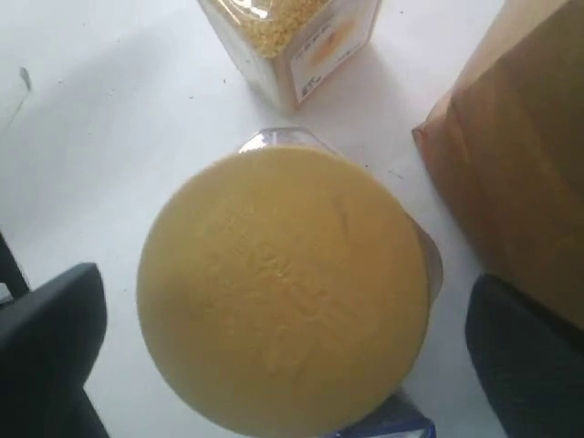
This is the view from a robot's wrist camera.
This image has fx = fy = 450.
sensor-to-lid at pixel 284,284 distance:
13.2 cm
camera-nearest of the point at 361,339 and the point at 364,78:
the point at 361,339
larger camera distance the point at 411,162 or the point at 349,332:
the point at 411,162
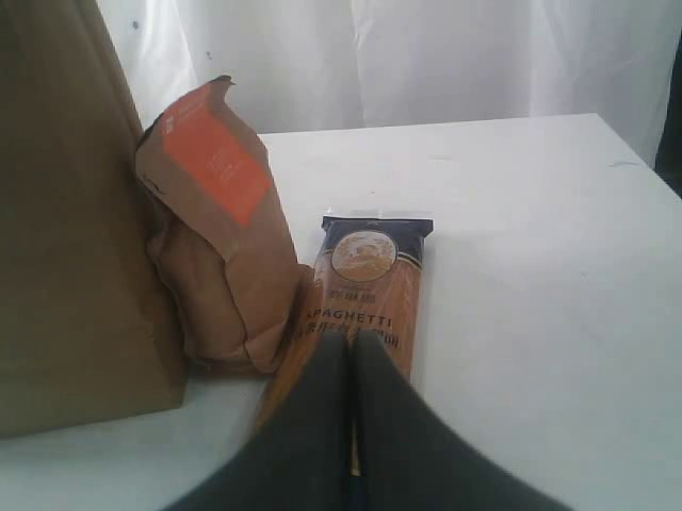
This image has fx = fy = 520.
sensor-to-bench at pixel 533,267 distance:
43.1 cm
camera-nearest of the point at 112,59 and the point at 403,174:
the point at 112,59
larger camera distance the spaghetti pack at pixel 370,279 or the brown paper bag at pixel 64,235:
the spaghetti pack
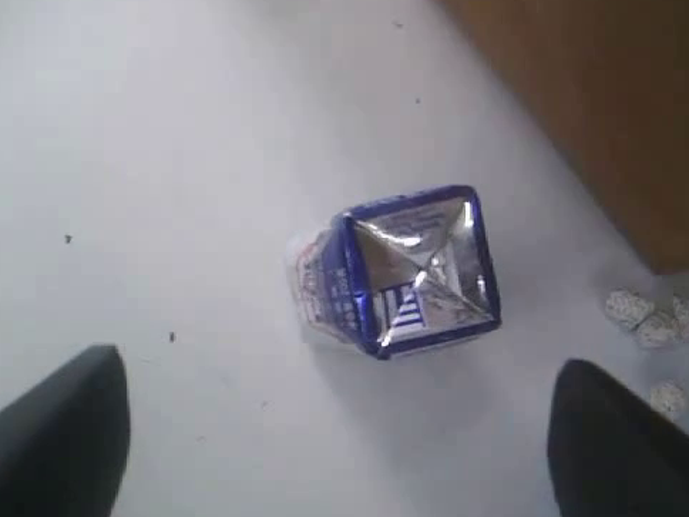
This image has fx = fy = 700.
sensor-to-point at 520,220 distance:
31.7 cm
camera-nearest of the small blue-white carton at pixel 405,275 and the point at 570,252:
the small blue-white carton at pixel 405,275
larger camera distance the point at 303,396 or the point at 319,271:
the point at 303,396
